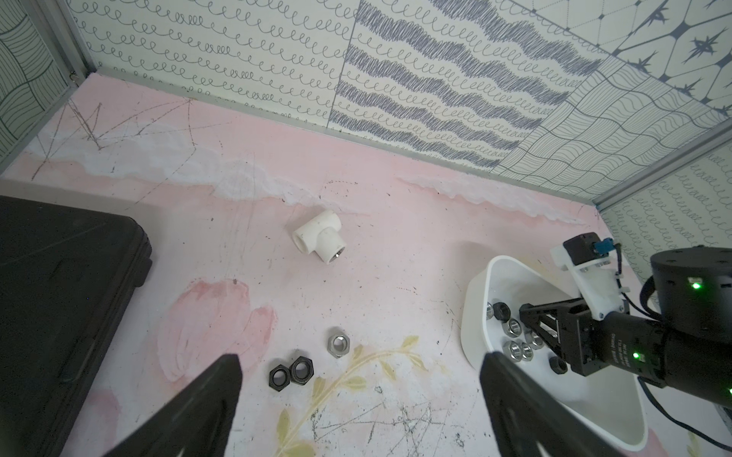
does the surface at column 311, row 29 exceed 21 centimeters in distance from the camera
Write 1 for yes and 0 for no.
1
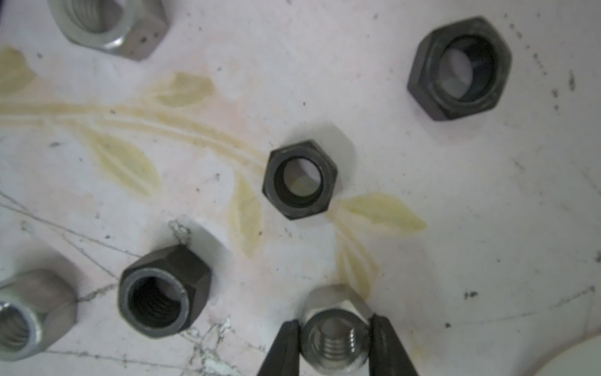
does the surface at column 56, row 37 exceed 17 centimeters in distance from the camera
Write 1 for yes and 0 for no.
0
